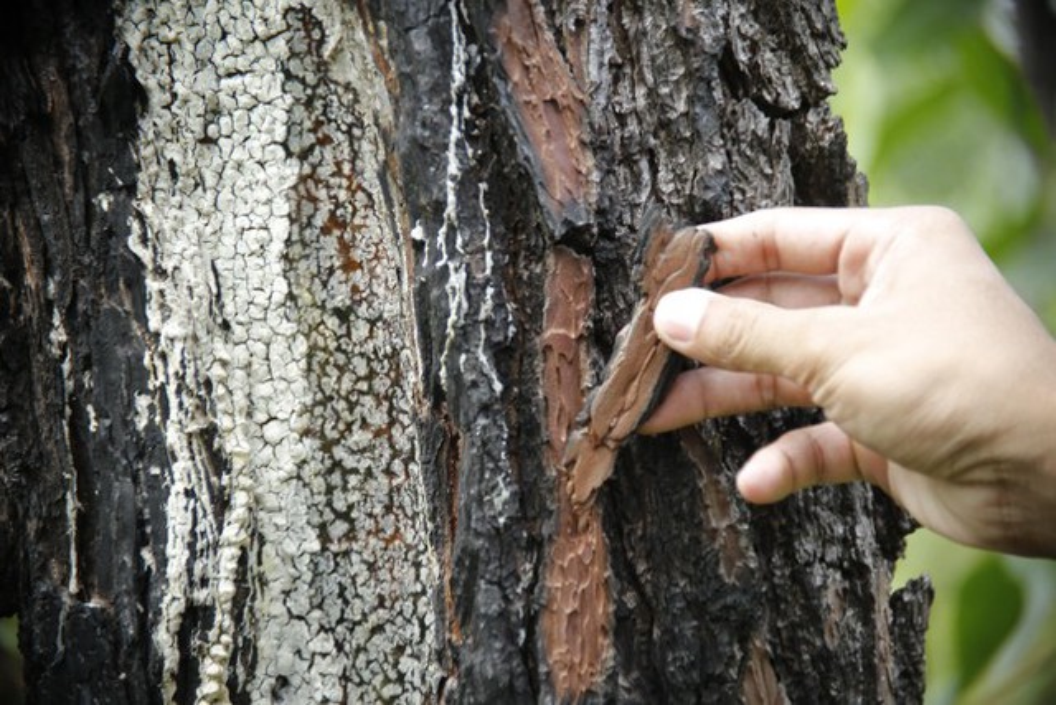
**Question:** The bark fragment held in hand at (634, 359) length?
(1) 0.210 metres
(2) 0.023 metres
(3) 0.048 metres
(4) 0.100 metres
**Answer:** 4

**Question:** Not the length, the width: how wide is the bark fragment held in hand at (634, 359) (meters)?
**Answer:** 0.019 metres

